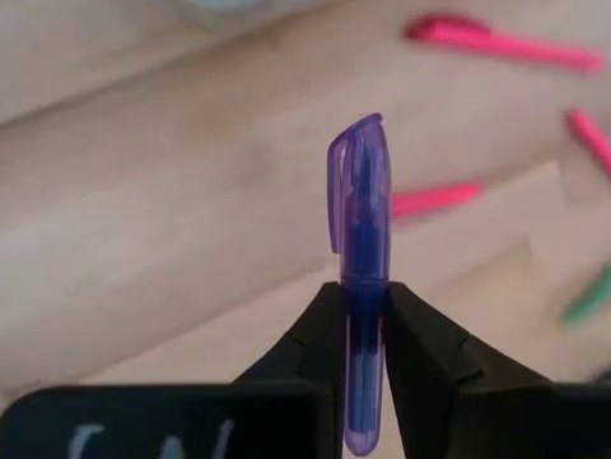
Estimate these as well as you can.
how far away is the purple marker at x=358, y=217 from the spot at pixel x=18, y=338
I need it in centimeters. -> approx. 22.9 cm
how far away is the spot at pixel x=372, y=385 from the spot at pixel x=180, y=182
I need it in centimeters. -> approx. 16.9 cm
how far away is the spot at pixel x=256, y=335 from the spot at pixel x=386, y=327
I need it in centimeters. -> approx. 18.2 cm
how far away is the spot at pixel x=125, y=73 from the spot at pixel x=209, y=357
I need it in centimeters. -> approx. 16.8 cm
